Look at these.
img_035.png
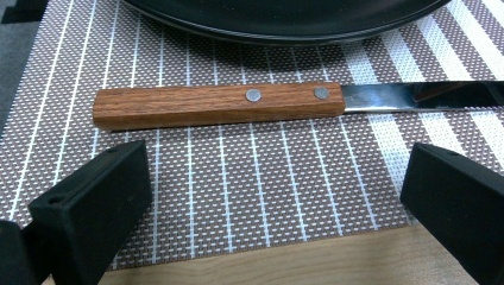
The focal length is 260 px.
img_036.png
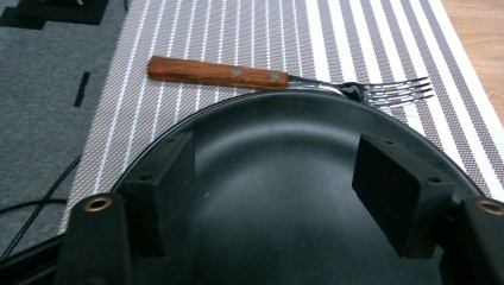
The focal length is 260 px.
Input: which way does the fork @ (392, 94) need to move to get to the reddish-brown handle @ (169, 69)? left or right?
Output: left
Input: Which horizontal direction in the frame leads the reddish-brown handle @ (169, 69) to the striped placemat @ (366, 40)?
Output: right
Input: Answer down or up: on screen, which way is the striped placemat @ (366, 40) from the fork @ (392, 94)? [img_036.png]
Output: up
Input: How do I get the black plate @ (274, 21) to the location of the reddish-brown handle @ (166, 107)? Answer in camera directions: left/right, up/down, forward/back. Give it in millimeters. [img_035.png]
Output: left 43 millimeters, down 40 millimeters, back 15 millimeters
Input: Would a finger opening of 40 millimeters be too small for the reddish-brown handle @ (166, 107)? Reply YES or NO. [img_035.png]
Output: NO
